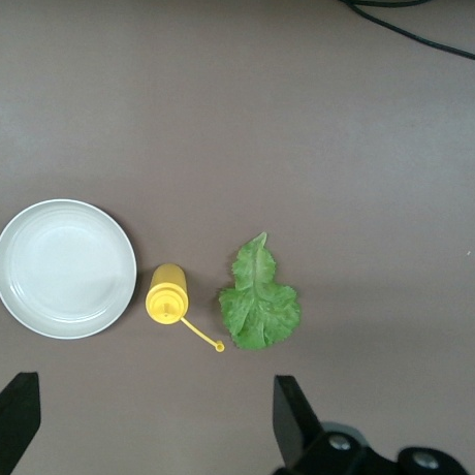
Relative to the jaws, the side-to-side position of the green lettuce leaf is 12.3cm to the right.
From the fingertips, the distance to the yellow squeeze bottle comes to 27.3cm.
